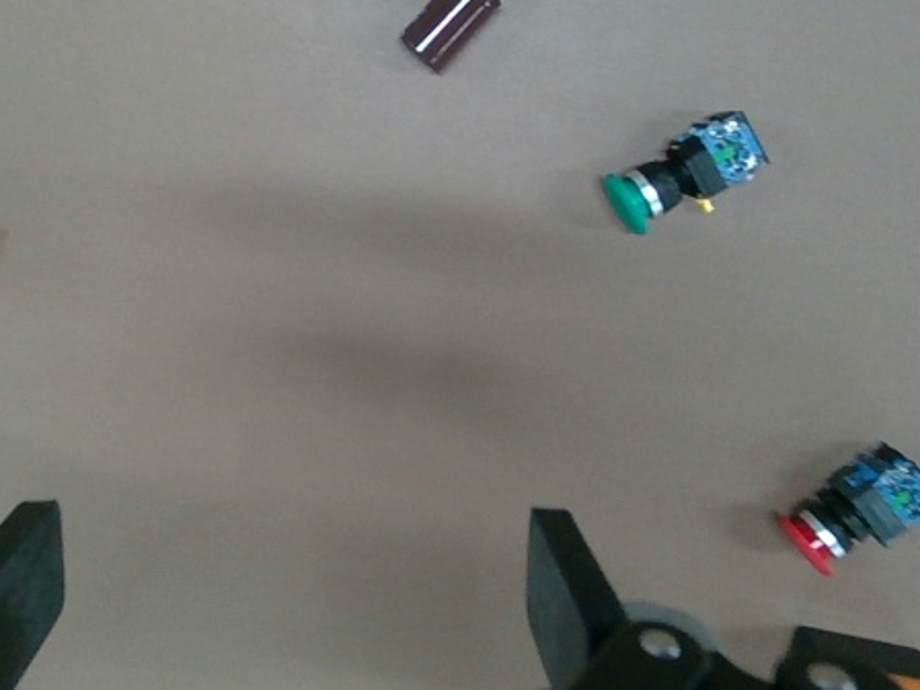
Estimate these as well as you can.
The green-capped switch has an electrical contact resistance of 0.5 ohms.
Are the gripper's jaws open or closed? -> Open
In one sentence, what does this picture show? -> A gripper's dark jaws are seen over a plain greyish-beige surface with two push-button switches and a shiny dark cylindrical object on it.
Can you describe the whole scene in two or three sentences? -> A plain greyish-beige surface holds two push-button switches lying on their sides, one with a green cap and one with a red cap, both on the right. A glossy dark brown cylindrical object is partly cut off by the top edge. The black jaws of a gripper reach in from the bottom, with nothing held between them.
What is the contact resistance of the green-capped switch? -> 0.5 ohms
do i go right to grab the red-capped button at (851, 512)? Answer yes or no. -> yes
